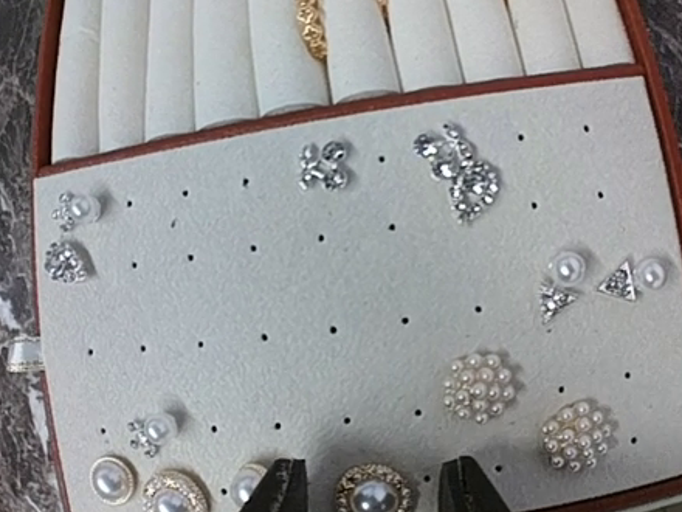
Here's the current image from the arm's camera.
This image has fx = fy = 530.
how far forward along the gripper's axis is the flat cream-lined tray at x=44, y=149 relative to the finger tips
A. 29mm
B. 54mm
B
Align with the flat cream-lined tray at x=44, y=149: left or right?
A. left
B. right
A
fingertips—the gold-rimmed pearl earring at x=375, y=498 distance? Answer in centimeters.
0.5cm
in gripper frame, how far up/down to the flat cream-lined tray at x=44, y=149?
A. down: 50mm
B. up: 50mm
B
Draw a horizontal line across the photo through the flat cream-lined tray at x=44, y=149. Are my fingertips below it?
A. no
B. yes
B
